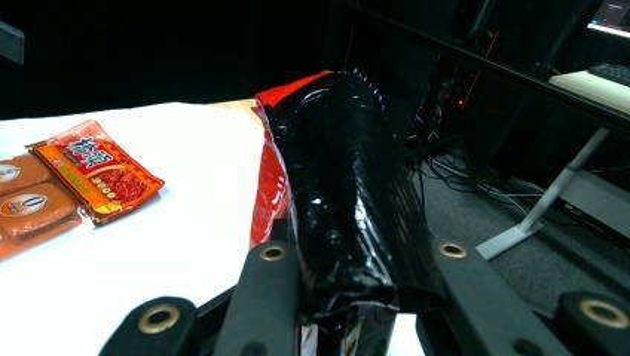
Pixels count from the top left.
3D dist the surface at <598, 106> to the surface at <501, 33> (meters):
1.083
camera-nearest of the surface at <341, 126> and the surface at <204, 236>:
surface at <341, 126>
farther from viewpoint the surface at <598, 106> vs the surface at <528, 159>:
surface at <528, 159>
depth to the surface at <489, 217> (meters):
1.582
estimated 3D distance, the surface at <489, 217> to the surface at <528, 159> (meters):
0.469
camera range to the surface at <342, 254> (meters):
0.061
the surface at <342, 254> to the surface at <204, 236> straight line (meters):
0.333
